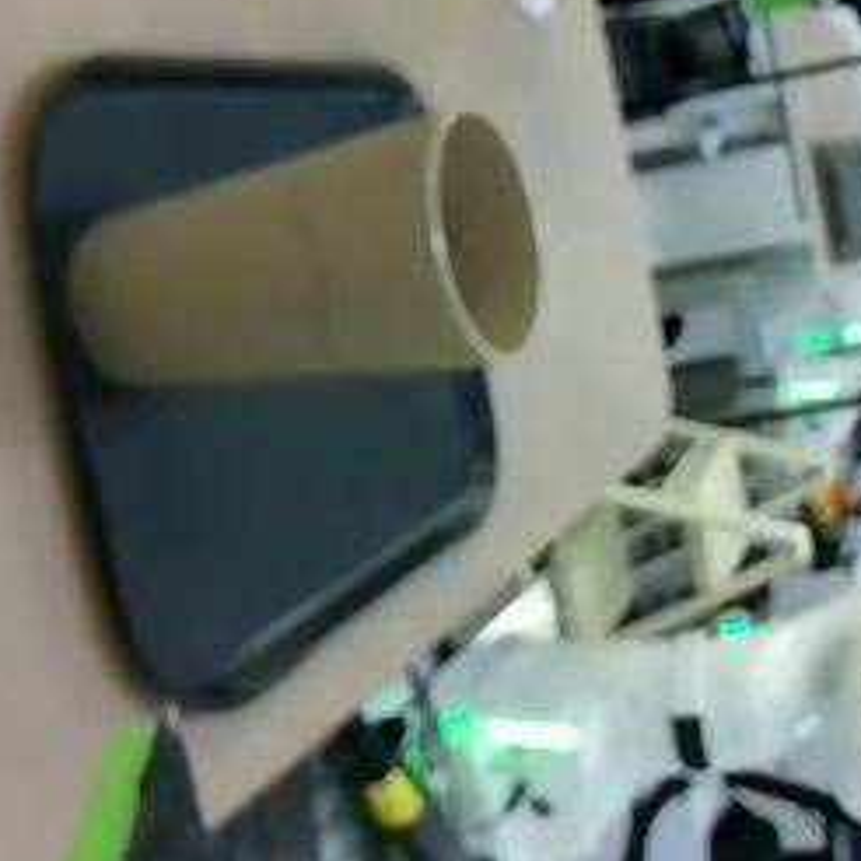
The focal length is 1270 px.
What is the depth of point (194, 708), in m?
0.466
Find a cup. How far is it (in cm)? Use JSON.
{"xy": [372, 257], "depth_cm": 38.9}
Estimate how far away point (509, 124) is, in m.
0.878
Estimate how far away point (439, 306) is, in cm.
38.5
